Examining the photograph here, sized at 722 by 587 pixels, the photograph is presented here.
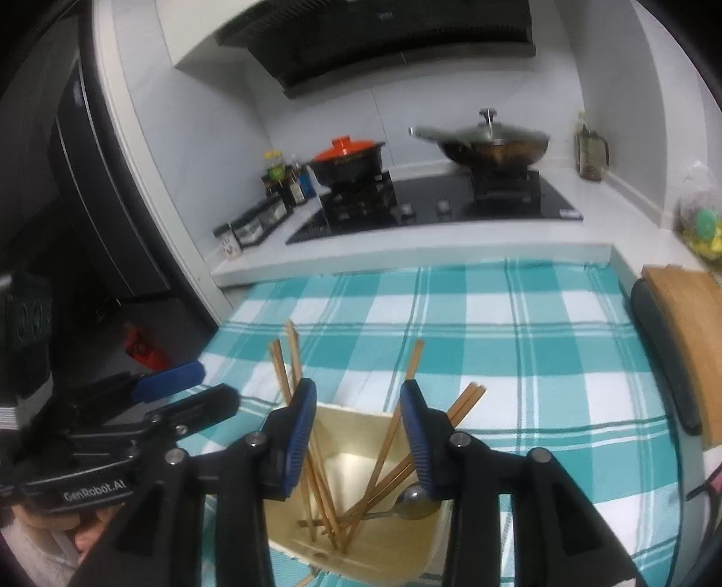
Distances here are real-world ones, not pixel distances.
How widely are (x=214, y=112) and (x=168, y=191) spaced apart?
0.37m

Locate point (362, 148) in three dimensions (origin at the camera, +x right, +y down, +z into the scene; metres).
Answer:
(0.016, -0.442, 0.657)

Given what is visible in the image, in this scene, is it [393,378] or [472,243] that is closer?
[393,378]

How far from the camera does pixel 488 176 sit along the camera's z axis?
23.59 inches

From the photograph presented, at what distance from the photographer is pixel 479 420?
11.27 inches

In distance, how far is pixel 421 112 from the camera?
77.0 cm

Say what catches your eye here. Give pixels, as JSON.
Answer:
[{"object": "metal spoon", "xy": [413, 499]}]

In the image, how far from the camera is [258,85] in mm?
803

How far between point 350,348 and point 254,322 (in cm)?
26.1

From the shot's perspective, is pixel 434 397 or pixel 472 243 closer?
pixel 434 397

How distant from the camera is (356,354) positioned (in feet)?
1.40

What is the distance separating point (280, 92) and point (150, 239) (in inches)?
29.69

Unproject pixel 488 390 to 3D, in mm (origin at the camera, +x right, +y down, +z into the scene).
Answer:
(166, 98, 312)

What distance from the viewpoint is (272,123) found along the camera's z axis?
921 mm

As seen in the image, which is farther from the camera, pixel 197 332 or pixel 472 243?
pixel 197 332

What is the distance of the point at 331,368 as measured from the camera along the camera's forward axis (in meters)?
0.42

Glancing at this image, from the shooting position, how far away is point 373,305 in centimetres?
50.7

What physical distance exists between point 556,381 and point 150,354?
2.00 metres
